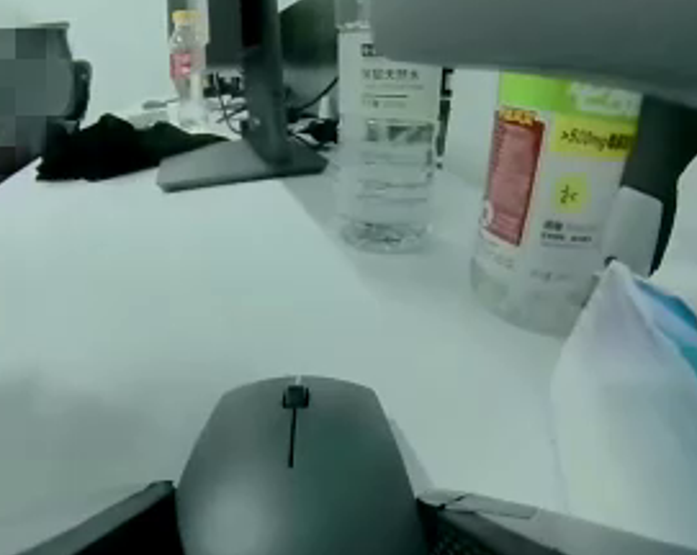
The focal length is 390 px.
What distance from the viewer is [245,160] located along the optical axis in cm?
43.7

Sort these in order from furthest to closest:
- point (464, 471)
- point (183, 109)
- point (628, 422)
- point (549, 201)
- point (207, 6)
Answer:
point (183, 109)
point (207, 6)
point (549, 201)
point (464, 471)
point (628, 422)

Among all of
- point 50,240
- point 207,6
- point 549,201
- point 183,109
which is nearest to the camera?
point 549,201

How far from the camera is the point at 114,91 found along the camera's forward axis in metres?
2.262

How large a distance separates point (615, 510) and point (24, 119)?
0.223m

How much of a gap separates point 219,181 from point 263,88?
111mm

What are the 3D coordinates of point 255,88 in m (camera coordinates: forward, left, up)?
(0.410, 0.101, 0.216)

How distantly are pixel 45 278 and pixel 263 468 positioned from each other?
224mm

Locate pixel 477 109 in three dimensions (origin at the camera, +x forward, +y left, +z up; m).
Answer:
(0.672, -0.236, 0.303)

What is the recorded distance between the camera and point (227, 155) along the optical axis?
0.464 metres

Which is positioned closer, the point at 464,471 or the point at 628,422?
the point at 628,422

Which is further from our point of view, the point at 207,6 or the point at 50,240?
the point at 50,240

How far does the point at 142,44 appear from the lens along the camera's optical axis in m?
2.240

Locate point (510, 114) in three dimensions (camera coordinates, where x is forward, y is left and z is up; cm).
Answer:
(15.5, -6.9, 6.8)

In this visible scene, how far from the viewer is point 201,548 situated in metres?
0.077

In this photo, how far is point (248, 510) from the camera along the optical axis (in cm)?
8.5

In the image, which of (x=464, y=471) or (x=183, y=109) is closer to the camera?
(x=464, y=471)

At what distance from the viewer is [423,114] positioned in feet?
0.689

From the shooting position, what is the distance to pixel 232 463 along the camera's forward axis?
3.75 inches

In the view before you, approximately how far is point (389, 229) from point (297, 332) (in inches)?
3.93

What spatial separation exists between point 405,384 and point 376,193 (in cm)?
12.2

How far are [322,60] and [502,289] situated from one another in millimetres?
593

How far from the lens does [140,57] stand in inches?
89.05
